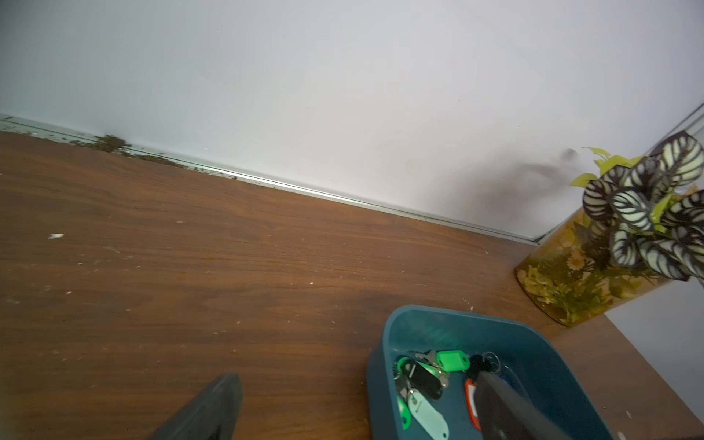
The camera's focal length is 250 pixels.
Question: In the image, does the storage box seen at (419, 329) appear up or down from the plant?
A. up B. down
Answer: B

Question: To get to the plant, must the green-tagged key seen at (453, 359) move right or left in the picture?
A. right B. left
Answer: A

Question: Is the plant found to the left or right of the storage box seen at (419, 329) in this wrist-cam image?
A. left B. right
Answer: B

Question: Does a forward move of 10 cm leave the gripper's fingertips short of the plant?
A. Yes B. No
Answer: A

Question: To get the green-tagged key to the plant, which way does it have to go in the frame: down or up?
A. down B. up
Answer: B

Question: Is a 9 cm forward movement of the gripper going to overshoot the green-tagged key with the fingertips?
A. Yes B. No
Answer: B

